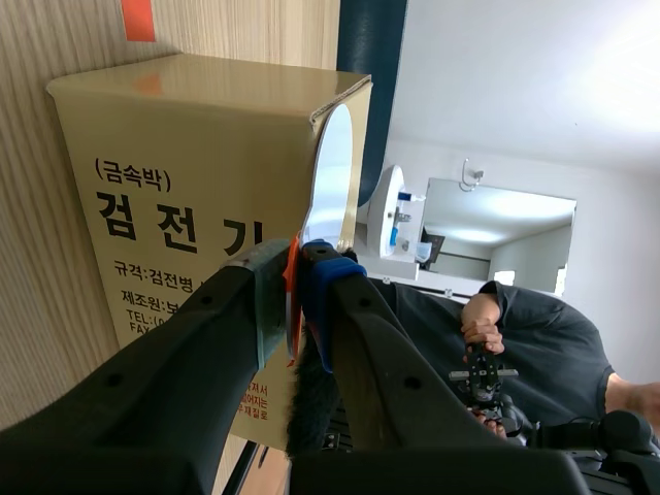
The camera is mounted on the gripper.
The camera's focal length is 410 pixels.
- depth gap the spot at pixel [431, 48] vs the spot at pixel [55, 374] (millimetres): 1683
- foreground pick, the spot at pixel [427, 185] vs the spot at pixel [25, 155]: spot at pixel [25, 155]
- camera-nearest of the spot at pixel [344, 319] and the spot at pixel [483, 38]: spot at pixel [344, 319]
- distance from the spot at pixel [344, 319] to the spot at pixel [350, 305] (millimetres): 3
